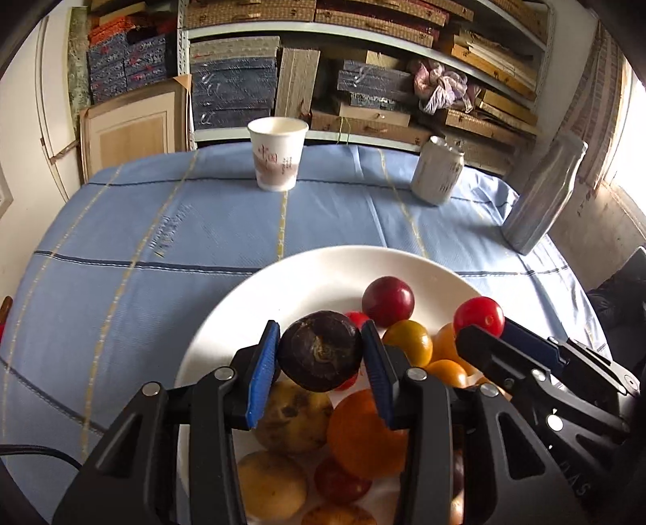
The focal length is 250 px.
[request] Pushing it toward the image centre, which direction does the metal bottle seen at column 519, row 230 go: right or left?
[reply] Left
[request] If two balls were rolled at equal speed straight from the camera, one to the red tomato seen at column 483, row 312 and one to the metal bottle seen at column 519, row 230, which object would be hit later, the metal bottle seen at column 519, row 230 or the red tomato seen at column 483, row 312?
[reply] The metal bottle
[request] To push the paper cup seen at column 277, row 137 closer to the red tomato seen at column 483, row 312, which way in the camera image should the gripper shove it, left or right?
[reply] Right
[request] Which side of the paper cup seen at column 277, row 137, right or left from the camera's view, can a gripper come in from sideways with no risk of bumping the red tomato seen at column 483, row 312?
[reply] Left
